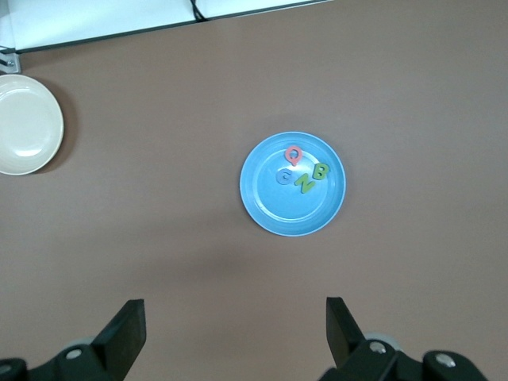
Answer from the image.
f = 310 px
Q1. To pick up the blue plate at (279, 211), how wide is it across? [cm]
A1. 19.9 cm

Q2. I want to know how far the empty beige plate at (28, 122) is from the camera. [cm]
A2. 62.5 cm

